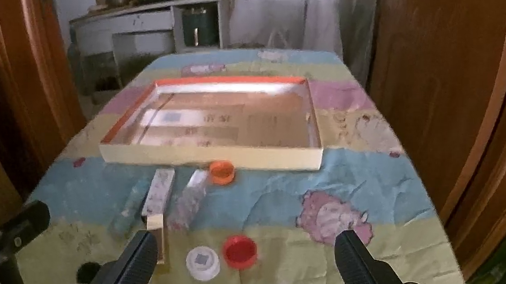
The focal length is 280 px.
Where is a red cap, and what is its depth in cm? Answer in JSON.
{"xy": [239, 248], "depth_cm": 24.2}
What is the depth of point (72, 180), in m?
0.334
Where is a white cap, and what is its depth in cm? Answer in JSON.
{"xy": [202, 260], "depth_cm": 23.0}
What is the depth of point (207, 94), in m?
0.515
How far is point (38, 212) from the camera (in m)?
0.127
